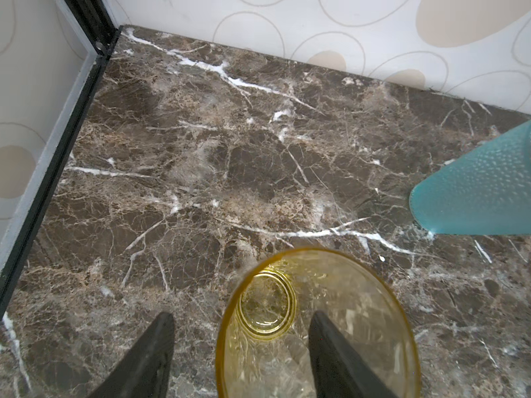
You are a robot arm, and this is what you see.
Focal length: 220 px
Input: The gripper should point straight at the frosted tumbler @ (494, 192). How far must it move in each in-plane direction?
Output: Move 0.192 metres to the right and 0.015 metres up to align with the frosted tumbler @ (494, 192).
Input: how far do I still have to push forward to be even with the frosted tumbler @ (494, 192)
Output: The frosted tumbler @ (494, 192) is 0.090 metres ahead.
